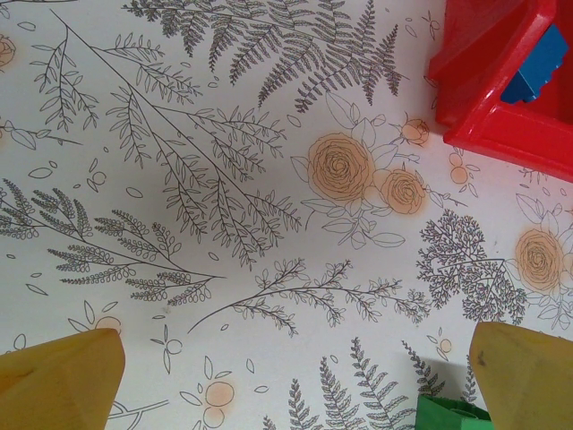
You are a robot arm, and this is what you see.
By my estimate, pixel (225, 353) is 0.164 m from the camera.
The distance separating pixel (225, 353) and pixel (36, 364) is roughly 0.100 m.
The estimated distance from pixel (498, 154) to pixel (277, 136) is 0.122 m.
Pixel (360, 293) has a depth from the camera of 0.187 m.
The estimated depth of pixel (498, 154) from the camera is 0.192 m.
